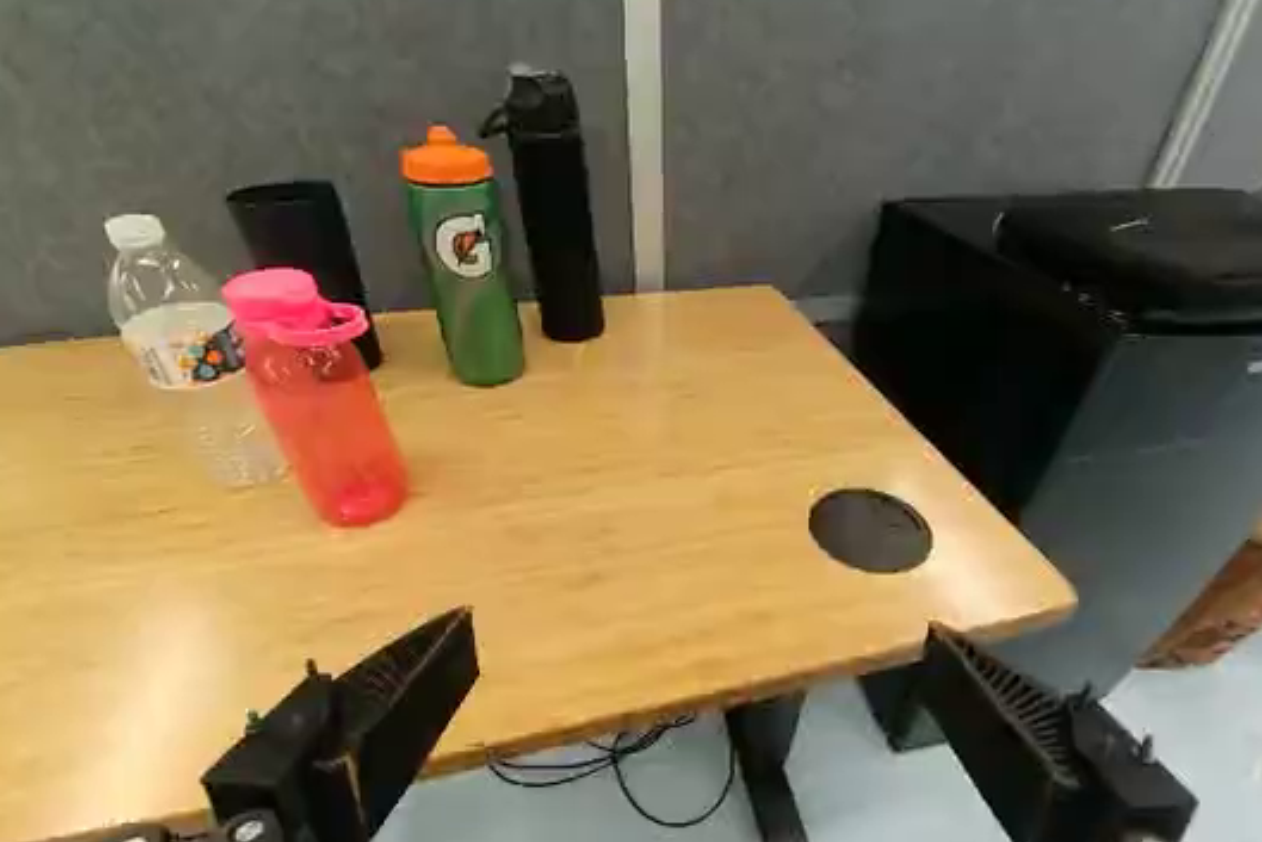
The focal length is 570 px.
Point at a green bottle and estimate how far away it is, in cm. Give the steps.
Pixel: (473, 280)
Edge pixels: (426, 264), (499, 249)
Size in pixels = sqrt((499 - 426)^2 + (264 - 249)^2) = 75 px
True size ≈ 6.5 cm
Depth = focal length * true size / size in pixels = 570 * 6.5 / 75 = 49.4 cm
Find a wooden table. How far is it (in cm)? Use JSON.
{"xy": [631, 442], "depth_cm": 51.9}
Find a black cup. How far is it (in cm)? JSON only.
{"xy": [304, 249], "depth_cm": 50.4}
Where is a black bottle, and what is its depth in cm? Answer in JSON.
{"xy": [557, 206], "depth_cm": 57.1}
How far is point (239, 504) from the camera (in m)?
0.44
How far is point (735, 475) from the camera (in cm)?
48.2
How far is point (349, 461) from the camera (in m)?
0.39
